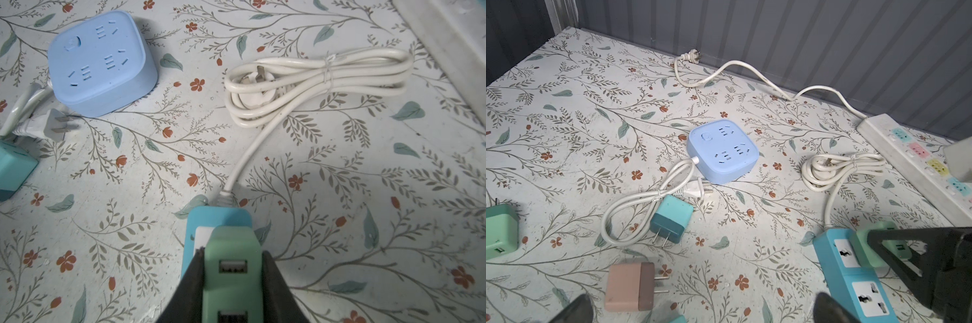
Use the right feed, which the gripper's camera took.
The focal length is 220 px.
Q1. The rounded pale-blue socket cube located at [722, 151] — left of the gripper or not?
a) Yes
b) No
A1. b) No

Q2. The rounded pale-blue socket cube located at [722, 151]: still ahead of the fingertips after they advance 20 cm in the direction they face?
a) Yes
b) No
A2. a) Yes

